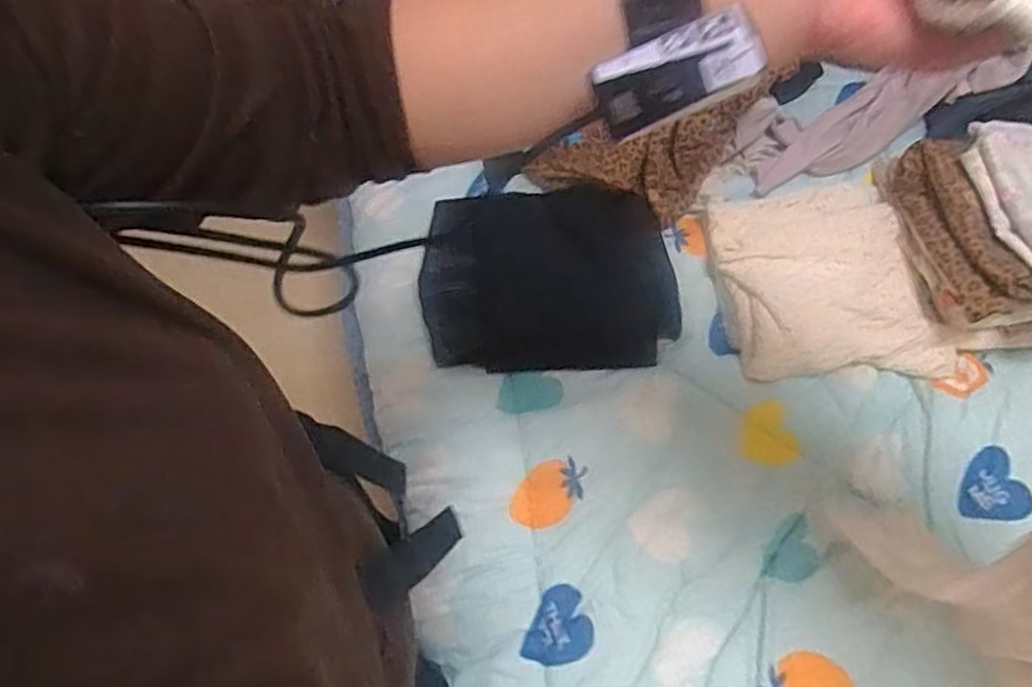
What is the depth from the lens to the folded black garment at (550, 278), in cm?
92.5
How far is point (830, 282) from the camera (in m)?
0.89
